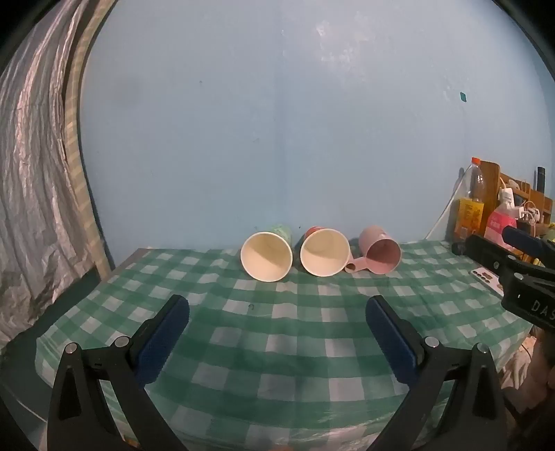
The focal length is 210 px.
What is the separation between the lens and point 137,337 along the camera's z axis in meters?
0.06

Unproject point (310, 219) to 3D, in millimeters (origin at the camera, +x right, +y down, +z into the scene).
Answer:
(79, -34, 476)

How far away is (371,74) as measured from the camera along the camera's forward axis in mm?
355

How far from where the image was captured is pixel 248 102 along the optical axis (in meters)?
0.38

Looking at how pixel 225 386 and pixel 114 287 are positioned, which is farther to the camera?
pixel 114 287

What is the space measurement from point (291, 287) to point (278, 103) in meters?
0.36

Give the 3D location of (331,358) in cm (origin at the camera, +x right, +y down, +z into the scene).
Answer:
(6.2, 13.9, 20.2)

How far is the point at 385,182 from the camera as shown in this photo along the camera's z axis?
0.45 m

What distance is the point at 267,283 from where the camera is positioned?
352 mm

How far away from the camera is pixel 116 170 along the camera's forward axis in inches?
16.23

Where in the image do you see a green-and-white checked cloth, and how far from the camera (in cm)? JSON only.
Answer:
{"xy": [278, 347], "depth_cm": 22.2}

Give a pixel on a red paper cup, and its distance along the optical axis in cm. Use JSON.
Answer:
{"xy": [324, 252], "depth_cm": 42.0}

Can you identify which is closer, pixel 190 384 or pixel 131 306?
pixel 190 384

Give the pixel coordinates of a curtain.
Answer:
[31,173]

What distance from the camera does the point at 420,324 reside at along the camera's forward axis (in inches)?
9.05

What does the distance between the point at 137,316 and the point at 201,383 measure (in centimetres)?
15.5

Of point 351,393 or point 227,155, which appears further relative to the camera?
point 227,155

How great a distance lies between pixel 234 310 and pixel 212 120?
0.37 m

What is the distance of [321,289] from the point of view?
1.096ft

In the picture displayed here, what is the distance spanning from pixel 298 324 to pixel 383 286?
0.18m

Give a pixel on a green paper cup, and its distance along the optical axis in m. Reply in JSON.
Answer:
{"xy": [266, 257], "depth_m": 0.396}

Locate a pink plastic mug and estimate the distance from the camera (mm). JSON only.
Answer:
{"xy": [380, 254], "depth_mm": 398}
